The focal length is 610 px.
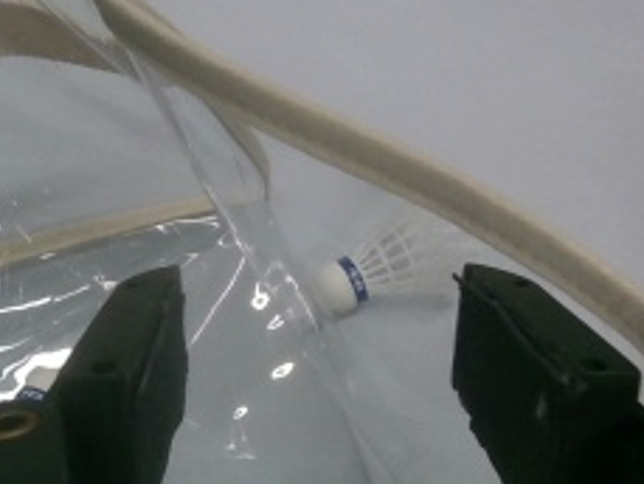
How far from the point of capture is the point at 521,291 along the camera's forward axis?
9.3 cm

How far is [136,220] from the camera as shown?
0.297 metres

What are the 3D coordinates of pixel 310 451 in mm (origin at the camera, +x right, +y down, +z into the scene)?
(-6, 100, 286)

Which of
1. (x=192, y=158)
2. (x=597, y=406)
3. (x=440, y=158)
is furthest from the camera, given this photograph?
(x=440, y=158)

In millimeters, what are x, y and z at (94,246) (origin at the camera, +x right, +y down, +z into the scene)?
(-110, 2, 285)

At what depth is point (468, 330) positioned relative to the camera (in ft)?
0.320

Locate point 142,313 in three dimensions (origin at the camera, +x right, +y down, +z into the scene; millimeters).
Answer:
(-26, 10, 85)

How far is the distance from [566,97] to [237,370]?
0.303 m

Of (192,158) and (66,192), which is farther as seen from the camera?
(192,158)

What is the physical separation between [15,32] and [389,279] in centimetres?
19.7

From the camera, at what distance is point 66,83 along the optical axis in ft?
1.023

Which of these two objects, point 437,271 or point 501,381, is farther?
point 437,271

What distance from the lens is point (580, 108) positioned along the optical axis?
441 millimetres

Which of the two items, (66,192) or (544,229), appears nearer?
(544,229)

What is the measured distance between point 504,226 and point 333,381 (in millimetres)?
195

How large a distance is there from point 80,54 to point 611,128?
14.90 inches

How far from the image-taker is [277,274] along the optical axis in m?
0.315

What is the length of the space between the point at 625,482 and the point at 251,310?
23.9cm

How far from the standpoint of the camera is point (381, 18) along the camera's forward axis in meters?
0.405

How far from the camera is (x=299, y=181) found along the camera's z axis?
0.341m

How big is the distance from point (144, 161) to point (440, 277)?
0.569 ft

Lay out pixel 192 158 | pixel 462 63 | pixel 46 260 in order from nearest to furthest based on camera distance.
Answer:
pixel 46 260
pixel 192 158
pixel 462 63

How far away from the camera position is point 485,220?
0.419 feet
